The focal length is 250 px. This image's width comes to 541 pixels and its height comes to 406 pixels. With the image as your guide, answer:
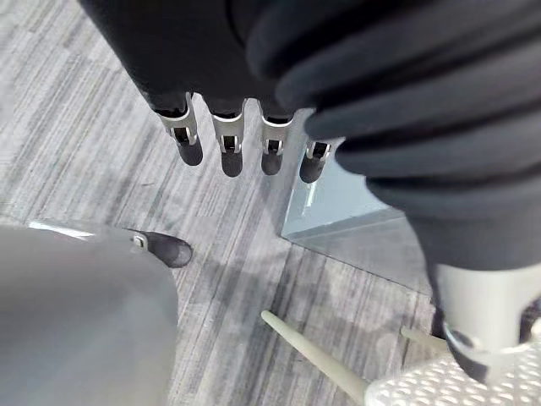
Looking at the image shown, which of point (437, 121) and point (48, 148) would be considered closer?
point (437, 121)

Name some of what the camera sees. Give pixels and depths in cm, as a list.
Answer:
- chair leg (315, 358): 38.2 cm
- grey floor (85, 135): 53.8 cm
- laundry basket (439, 387): 21.2 cm

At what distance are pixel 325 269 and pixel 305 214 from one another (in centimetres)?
17.4

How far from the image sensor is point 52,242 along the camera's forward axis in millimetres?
113

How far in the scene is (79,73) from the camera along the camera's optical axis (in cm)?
55.3

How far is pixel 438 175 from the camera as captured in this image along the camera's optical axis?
1.98 inches

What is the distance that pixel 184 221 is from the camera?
0.56m

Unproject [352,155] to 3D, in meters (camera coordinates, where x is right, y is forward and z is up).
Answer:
(0.018, 0.061, 0.014)

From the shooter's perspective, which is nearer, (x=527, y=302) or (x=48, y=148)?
(x=527, y=302)

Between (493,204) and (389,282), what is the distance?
0.71 m

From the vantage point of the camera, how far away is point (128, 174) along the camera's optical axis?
54.8cm

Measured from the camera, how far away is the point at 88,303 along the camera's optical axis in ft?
0.34

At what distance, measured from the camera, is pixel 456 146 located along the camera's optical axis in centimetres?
4.3

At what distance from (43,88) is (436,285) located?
759 millimetres

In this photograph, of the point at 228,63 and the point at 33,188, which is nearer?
the point at 228,63

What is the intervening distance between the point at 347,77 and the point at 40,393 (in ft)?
0.40

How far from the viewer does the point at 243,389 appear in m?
0.55

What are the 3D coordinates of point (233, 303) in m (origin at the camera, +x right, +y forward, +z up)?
(-0.098, 0.570, -0.204)
